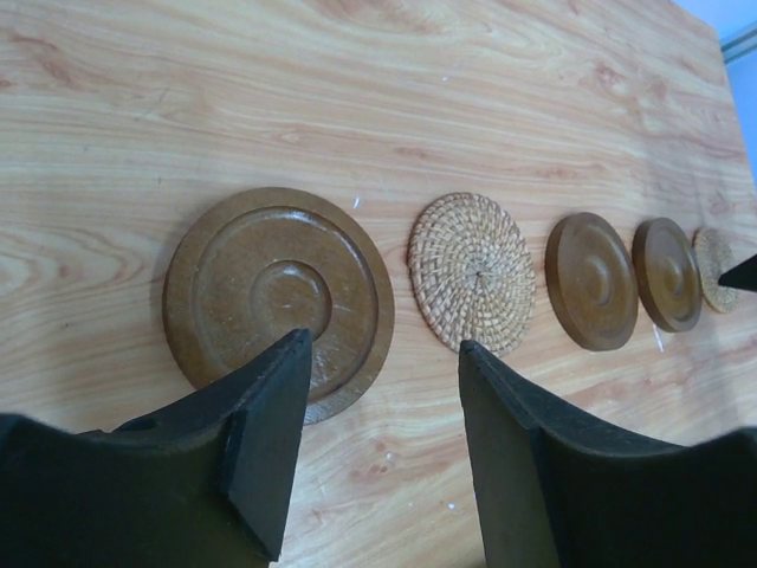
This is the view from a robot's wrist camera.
Query: How far in front of the tool tip does the tan woven coaster at column 468, row 257 sit along the tool axis, ignoring sideways offset? A rough figure will do.
Result: In the pointing direction, the distance still to close between the jaws and the tan woven coaster at column 468, row 257 is 12cm.
Query: Would the gripper have to move left or right to meet the tan woven coaster at column 468, row 257?
Result: To center on the tan woven coaster at column 468, row 257, the arm must translate right.
